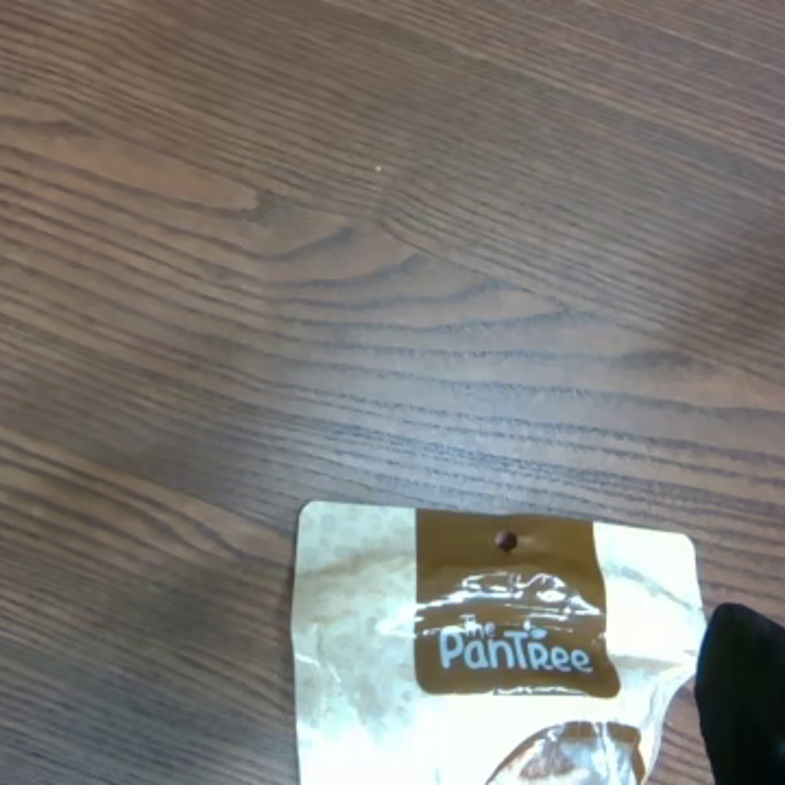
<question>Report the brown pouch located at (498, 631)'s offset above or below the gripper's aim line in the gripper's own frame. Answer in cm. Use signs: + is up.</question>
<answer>-11.0</answer>
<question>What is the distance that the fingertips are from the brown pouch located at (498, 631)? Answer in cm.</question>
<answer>17.1</answer>
